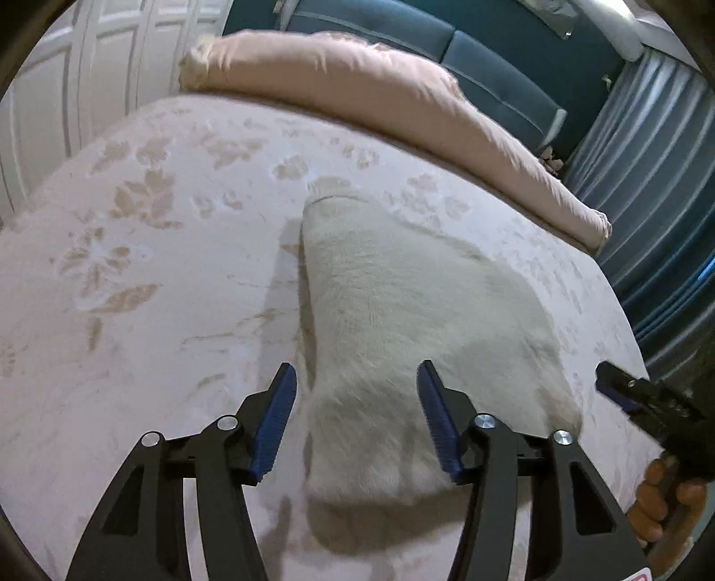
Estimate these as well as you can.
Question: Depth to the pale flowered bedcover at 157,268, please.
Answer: about 20.2cm

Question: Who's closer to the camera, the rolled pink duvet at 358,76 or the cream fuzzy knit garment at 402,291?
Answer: the cream fuzzy knit garment

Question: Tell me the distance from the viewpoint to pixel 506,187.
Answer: about 71.5cm

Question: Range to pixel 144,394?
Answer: about 14.3cm

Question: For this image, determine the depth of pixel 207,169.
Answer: about 30.7cm

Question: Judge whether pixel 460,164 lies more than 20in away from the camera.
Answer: yep

